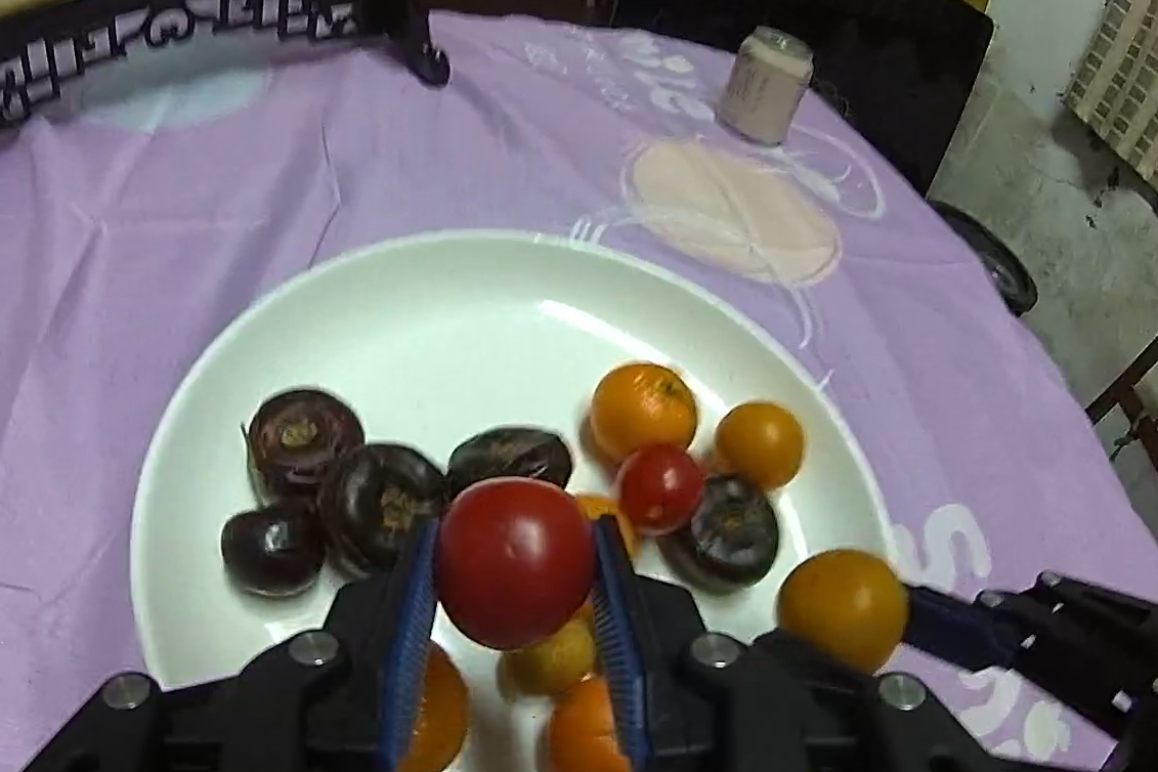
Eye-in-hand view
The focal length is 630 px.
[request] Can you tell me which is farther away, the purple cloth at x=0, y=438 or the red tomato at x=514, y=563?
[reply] purple cloth
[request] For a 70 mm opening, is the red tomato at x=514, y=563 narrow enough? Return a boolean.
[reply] True
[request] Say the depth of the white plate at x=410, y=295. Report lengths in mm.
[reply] 248
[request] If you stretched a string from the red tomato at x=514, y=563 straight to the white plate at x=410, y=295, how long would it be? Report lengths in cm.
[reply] 16.4
